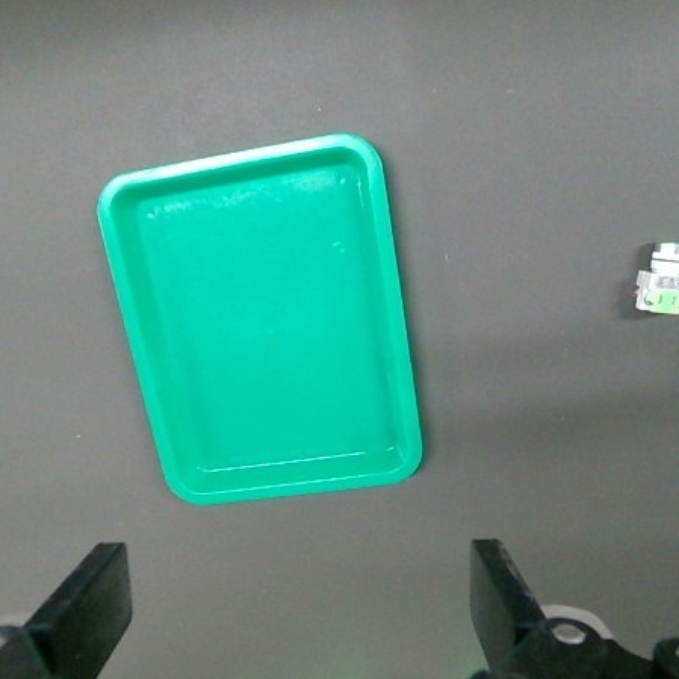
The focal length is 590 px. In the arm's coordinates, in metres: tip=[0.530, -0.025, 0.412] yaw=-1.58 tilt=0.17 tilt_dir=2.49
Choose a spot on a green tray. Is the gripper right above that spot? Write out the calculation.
Green tray: pixel (251, 257)
Going straight down, the gripper lands at: (370, 328)
Gap right in the image ≈ -0.114 m
Gap up in the image ≈ 0.069 m
Image right, in the arm's axes = (cos(yaw), sin(yaw)) = (cos(-1.58), sin(-1.58)) = (-0.009, -1.000)
Image up, in the arm's axes = (-sin(yaw), cos(yaw)) = (1.000, -0.009)
Move = gap right × image right + gap up × image up = -0.114 × (-0.009, -1.000) + 0.069 × (1.000, -0.009) = (0.070, 0.113) m
Goal = tip + move = (0.530, -0.025) + (0.070, 0.113) = (0.600, 0.088) m
Length of the move = √(0.070² + 0.113²) = 0.133 m
Lined up (within 0.02 m)? 0.133 ≥ 0.02, so no
